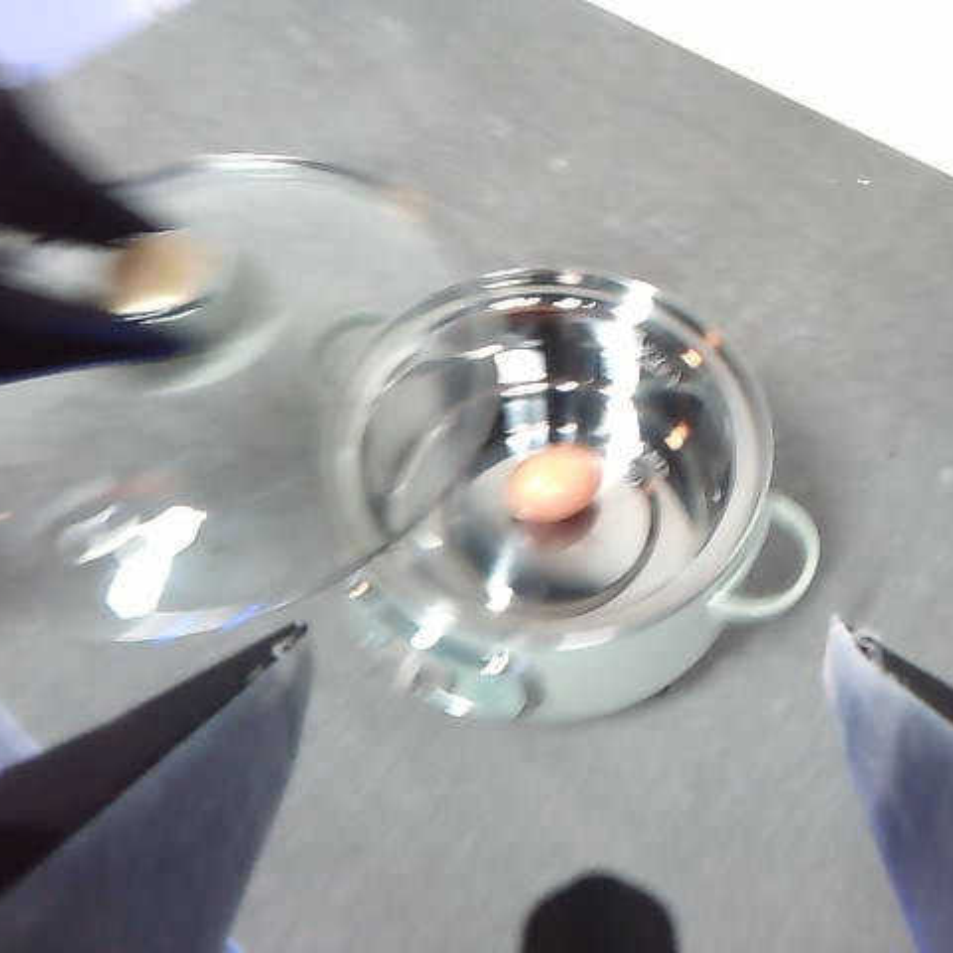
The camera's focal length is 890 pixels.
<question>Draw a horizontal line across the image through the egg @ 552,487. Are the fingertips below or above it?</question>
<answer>below</answer>
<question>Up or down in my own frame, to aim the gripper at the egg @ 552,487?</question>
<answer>down</answer>
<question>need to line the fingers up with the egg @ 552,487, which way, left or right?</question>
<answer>left</answer>
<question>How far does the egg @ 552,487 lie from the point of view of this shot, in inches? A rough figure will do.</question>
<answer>21</answer>
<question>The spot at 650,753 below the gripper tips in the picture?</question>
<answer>yes</answer>
